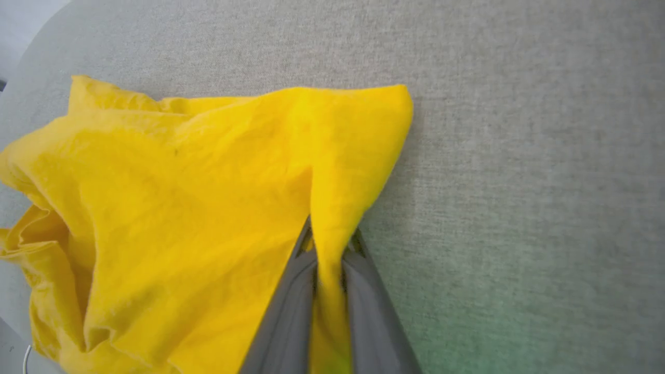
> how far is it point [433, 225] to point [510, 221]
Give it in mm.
26 millimeters
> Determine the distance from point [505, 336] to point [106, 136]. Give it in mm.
186 millimeters
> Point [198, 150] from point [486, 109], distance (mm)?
121 millimeters
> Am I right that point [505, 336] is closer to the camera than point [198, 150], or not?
Yep
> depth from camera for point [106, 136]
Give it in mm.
121 millimeters
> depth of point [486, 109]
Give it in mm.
100 millimeters
